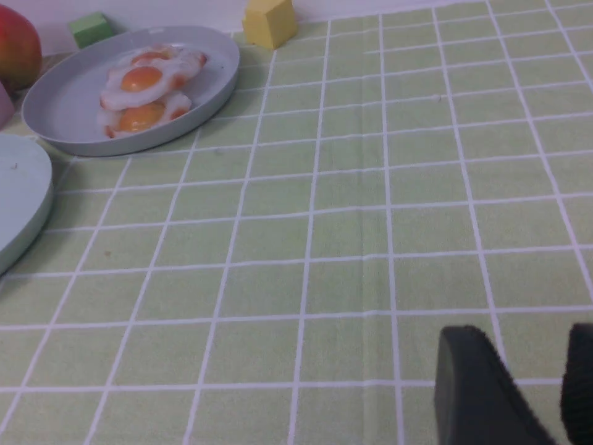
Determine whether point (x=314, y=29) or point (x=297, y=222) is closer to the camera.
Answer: point (x=297, y=222)
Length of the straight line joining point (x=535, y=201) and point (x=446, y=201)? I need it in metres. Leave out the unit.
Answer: 0.056
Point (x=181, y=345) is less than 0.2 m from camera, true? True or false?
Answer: false
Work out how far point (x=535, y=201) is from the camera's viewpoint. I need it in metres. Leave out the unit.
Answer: 0.371
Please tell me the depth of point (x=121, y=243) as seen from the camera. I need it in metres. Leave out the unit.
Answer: 0.387
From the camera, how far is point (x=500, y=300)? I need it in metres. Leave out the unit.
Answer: 0.318
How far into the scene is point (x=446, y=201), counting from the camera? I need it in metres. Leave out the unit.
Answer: 0.381
